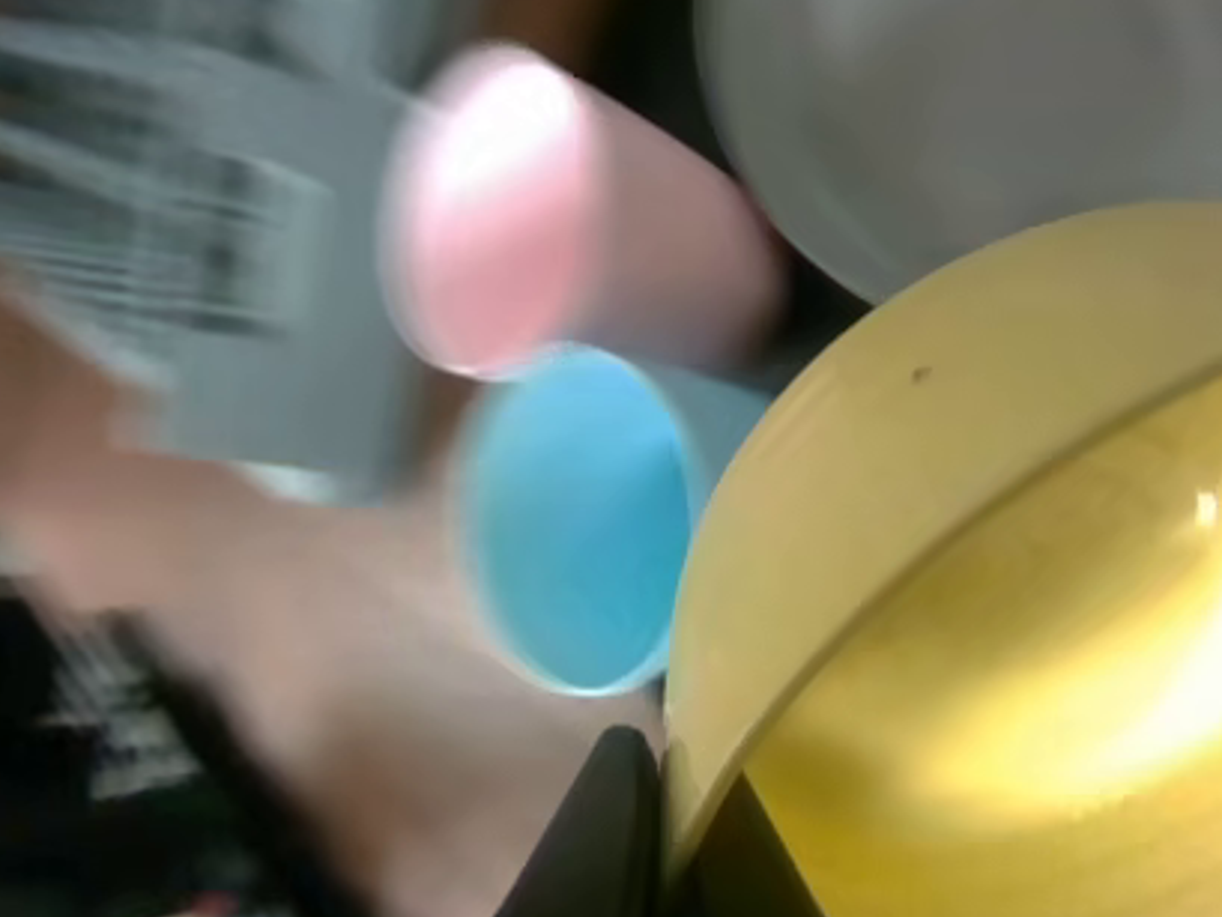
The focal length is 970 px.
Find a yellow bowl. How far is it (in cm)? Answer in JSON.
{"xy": [1151, 658], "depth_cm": 13.0}
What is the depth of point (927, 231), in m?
0.254
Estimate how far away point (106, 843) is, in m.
0.439
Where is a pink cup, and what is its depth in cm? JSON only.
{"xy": [500, 291], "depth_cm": 27.2}
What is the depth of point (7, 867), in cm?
40.5
